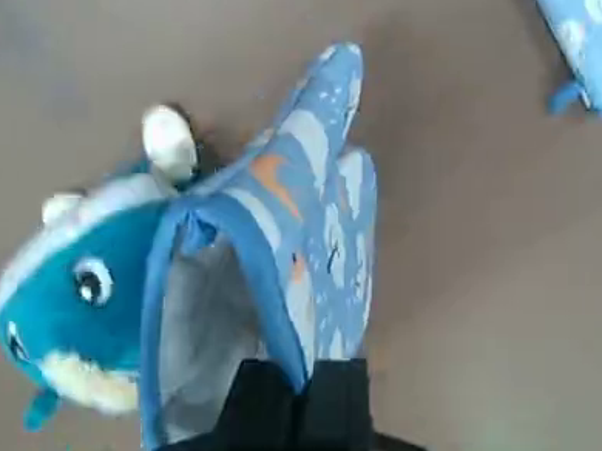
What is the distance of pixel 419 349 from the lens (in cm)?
56.3

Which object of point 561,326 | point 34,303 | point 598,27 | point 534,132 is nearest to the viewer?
point 34,303

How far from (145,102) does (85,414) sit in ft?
0.990

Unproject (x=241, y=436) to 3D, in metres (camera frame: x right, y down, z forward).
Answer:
(-0.011, 0.039, 0.114)

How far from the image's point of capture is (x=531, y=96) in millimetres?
465

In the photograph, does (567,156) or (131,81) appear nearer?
(131,81)

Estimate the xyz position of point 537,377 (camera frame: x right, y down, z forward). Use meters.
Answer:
(0.238, 0.153, 0.589)

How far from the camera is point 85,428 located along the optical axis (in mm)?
574

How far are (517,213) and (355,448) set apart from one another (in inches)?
17.40

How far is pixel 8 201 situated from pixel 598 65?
46.8 cm

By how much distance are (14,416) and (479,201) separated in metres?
0.458

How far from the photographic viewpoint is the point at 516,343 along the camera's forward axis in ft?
1.863

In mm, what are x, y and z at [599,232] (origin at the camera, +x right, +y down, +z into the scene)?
(271, 6, 522)

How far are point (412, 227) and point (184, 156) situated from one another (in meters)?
0.203

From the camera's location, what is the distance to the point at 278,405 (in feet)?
0.409

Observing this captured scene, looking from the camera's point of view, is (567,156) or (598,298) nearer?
(567,156)

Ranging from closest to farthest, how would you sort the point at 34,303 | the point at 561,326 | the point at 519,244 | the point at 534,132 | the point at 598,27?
the point at 34,303 < the point at 598,27 < the point at 534,132 < the point at 519,244 < the point at 561,326

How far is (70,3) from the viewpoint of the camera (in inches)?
16.46

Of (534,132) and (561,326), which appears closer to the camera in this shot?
(534,132)

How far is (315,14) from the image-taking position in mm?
430

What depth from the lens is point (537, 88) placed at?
0.462 meters

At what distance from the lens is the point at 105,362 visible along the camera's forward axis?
31.8cm

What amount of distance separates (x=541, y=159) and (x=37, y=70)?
39.8cm
